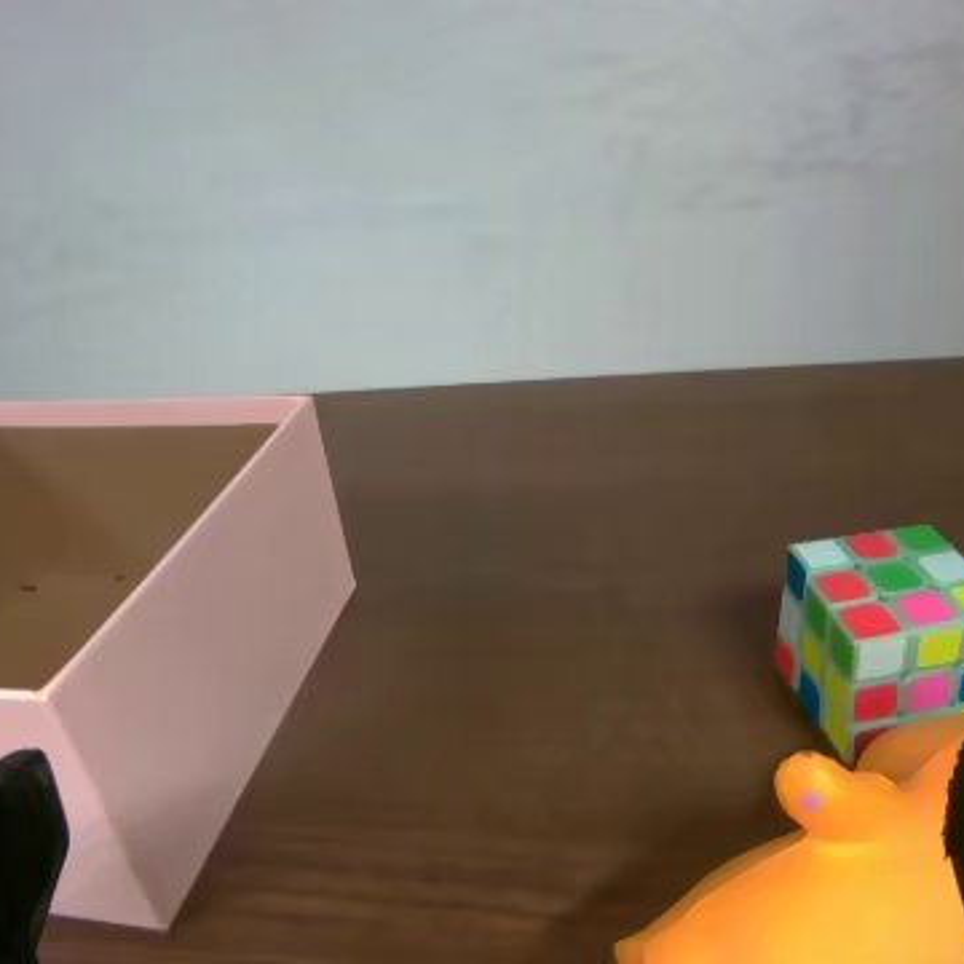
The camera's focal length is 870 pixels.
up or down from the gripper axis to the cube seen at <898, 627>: down
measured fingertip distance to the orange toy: 15 centimeters
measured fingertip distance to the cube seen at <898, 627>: 23 centimeters
